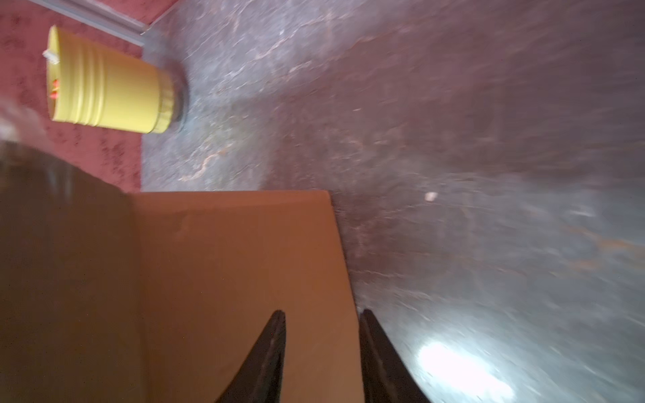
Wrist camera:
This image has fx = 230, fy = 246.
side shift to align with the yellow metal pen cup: 0.294 metres left
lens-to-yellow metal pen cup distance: 0.318 metres
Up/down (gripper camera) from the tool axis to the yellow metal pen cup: up
